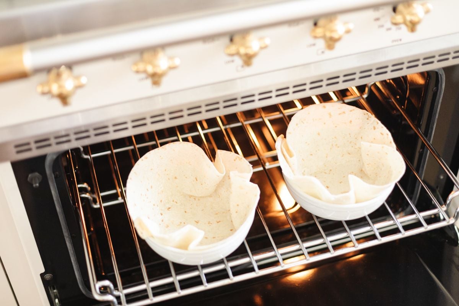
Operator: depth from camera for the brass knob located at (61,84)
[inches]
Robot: About 32.5 inches.
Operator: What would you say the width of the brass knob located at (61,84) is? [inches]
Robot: About 2.1 inches.
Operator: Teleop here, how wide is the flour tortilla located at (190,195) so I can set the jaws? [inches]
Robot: About 7.4 inches.
